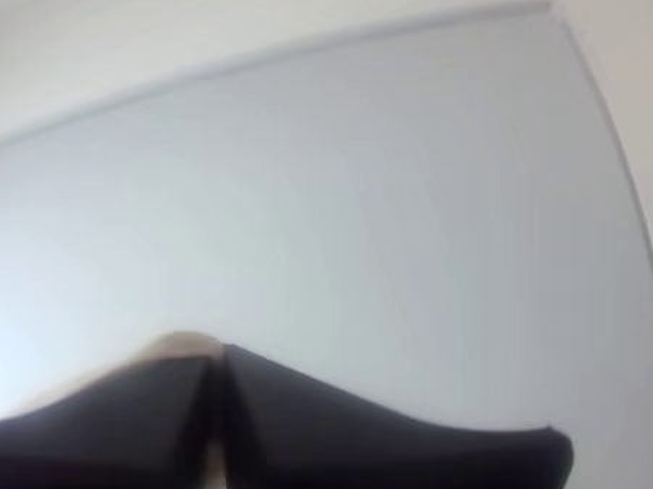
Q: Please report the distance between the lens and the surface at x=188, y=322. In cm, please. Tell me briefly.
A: It's about 82.0 centimeters away.
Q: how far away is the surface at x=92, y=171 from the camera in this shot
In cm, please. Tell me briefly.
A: About 89.2 centimeters.
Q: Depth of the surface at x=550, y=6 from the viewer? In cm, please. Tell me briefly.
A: Its depth is about 88.2 centimeters.
